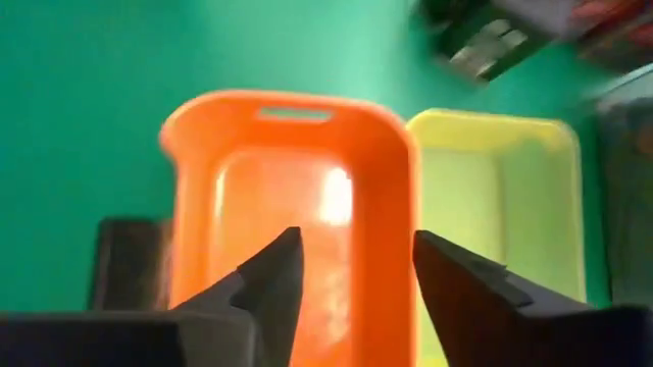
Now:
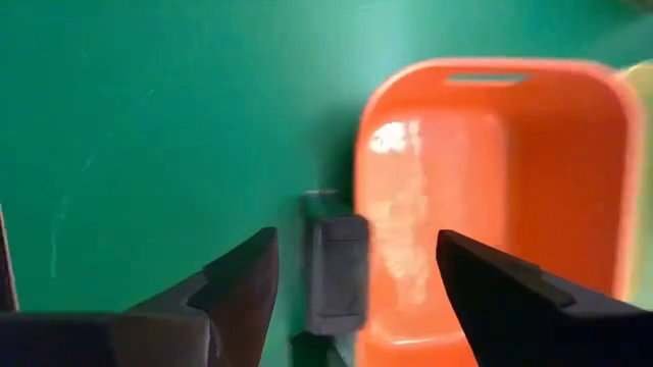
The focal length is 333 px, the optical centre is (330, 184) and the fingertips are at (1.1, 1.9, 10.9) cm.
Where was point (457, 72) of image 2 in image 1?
[261, 107]
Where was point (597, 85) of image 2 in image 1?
[380, 121]
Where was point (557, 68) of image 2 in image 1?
[347, 106]
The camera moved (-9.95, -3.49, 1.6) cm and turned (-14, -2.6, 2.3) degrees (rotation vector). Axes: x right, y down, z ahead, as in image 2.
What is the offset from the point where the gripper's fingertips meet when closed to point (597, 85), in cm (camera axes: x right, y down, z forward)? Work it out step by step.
Same point in image 1: (380, 121)
Lens distortion: small
Corrected for the turn = (380, 121) rotated by (14, 2.6, -2.3) degrees = (396, 27)
Disparity in x = 396 - 597 = -201 px
Pixels from centre = 396 - 330 = 66 px
Depth = (focal length * move right - pixels from centre * move ahead) / disparity = (333 * (-9.95) - 66 * 1.6) / (-201) = (-3313.35 - 105.6) / (-201) = -3418.95 / (-201) = 17.0 cm
Right of the camera ~ 13.8 cm
Down from the camera ~ -5.2 cm
Offset = (right, down, depth) - fingertips = (13.8, -5.2, 17.0) - (1.1, 1.9, 10.9) = (12.7, -7.1, 6.1) cm
If I closed now, would that point be between the fingertips? no
